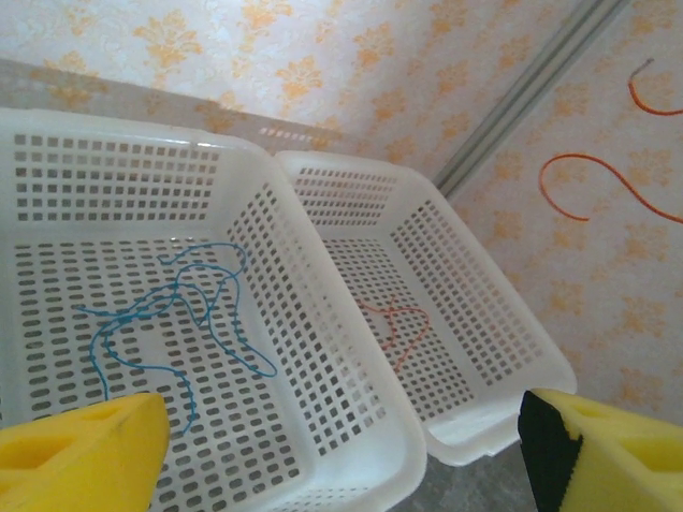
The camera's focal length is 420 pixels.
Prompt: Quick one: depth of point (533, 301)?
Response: Roughly 64.3 centimeters.

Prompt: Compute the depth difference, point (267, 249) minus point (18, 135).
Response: It's 10.4 centimeters farther away.

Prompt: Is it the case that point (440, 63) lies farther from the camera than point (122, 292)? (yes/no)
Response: yes

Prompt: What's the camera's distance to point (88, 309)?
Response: 33.8 centimeters, roughly.

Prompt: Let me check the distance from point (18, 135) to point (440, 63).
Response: Roughly 46.3 centimeters.

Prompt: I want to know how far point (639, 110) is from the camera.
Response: Point (639, 110) sits about 53.3 centimeters away.

